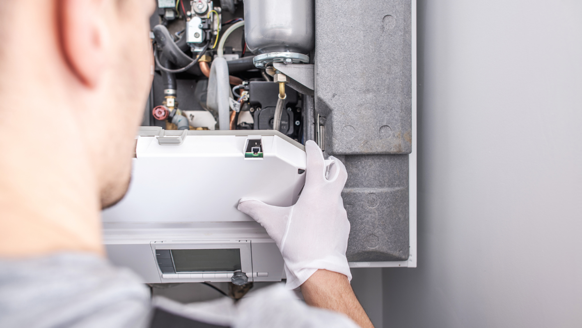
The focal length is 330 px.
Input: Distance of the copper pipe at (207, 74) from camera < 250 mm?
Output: no
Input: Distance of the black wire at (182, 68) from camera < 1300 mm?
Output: yes
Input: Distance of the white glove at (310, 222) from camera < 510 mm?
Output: yes
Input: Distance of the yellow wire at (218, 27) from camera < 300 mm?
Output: no
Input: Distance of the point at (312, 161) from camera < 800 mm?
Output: yes
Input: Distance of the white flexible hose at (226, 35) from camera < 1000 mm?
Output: yes
